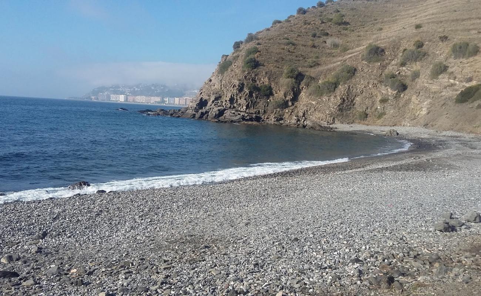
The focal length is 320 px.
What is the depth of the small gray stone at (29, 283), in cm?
716.4
